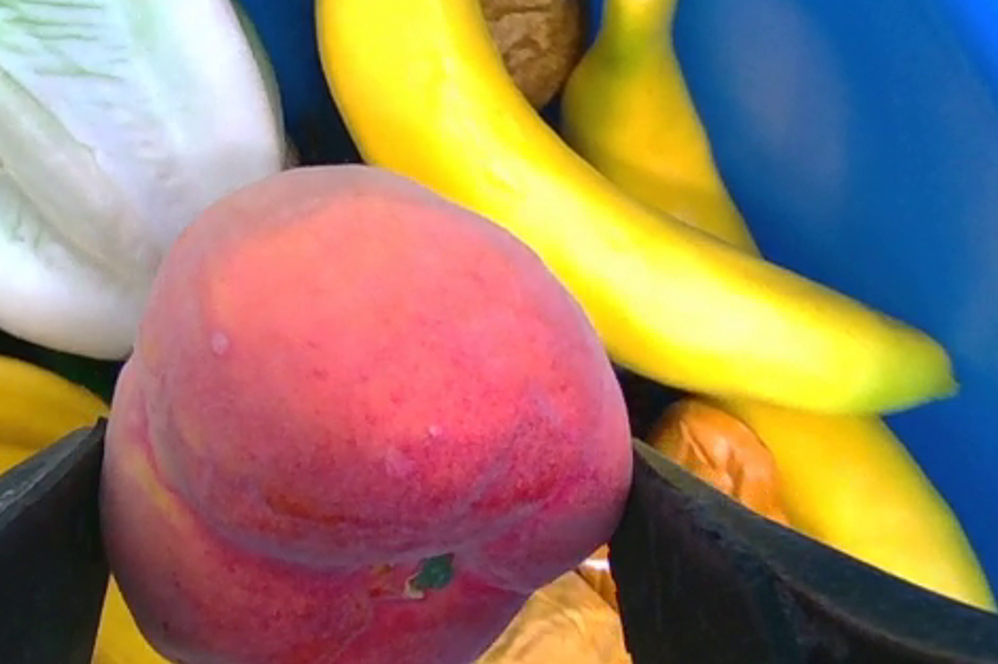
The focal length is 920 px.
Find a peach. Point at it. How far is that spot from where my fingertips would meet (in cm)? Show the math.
Where the fingertips would meet: pixel (362, 453), depth ≈ 14.9 cm
Peach: pixel (362, 372), depth ≈ 10.0 cm
Forward = object depth - fingertip depth = 10.0 - 14.9 = -4.9 cm
Right of the fingertips ≈ 0.1 cm
Down from the fingertips ≈ -1.5 cm
Distance = √(forward² + right² + down²) = √((-4.9)² + 0.1² + (-1.5)²) = 5.1 cm
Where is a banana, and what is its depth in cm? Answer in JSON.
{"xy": [510, 138], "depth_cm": 17.3}
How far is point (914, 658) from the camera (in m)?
0.062
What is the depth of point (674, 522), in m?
0.112
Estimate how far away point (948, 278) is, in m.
0.171
